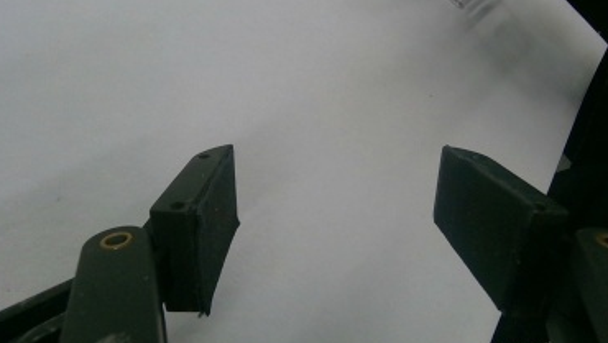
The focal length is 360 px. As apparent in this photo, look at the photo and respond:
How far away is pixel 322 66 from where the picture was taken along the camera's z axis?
223 millimetres

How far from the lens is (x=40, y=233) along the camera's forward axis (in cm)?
12.6

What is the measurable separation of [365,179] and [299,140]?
4.3 cm

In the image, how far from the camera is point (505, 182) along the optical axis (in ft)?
0.268

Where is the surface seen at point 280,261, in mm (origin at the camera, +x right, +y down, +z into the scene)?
(-11, 41, 161)

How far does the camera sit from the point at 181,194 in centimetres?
7.6

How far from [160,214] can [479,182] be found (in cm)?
7.5

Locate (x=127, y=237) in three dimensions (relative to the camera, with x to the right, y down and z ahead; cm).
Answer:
(-3.5, 1.3, 7.0)

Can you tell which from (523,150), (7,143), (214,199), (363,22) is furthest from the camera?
(523,150)

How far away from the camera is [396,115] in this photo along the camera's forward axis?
23.3 cm

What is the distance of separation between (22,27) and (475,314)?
262 mm

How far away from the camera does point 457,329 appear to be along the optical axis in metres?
0.186

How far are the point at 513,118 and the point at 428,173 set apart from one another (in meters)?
0.126

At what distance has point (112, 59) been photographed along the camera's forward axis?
165mm

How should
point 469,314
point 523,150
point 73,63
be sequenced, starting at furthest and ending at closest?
point 523,150 > point 469,314 > point 73,63

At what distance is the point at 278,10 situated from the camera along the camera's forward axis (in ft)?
0.743

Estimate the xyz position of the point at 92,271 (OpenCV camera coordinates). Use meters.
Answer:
(-0.036, 0.017, 0.060)

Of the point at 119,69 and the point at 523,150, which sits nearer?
the point at 119,69

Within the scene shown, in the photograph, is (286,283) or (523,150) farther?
(523,150)

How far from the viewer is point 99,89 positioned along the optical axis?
0.157 m

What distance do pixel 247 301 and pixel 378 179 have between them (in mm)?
100

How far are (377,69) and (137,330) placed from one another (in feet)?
0.748

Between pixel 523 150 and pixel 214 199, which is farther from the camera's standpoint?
pixel 523 150
